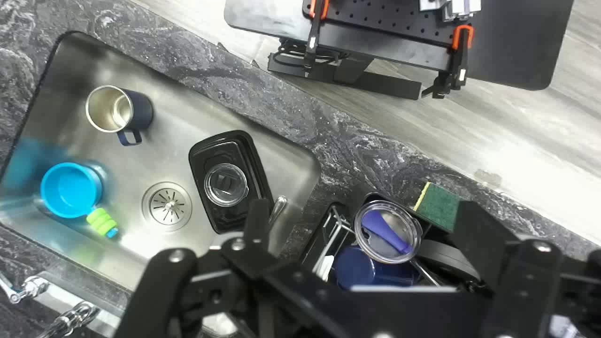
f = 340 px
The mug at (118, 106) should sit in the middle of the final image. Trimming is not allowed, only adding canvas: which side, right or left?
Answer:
Left.
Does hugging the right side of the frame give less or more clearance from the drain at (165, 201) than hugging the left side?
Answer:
More.
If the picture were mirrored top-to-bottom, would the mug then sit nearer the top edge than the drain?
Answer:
No.
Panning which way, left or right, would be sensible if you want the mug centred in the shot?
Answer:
Left.
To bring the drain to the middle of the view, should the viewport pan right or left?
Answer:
Left.
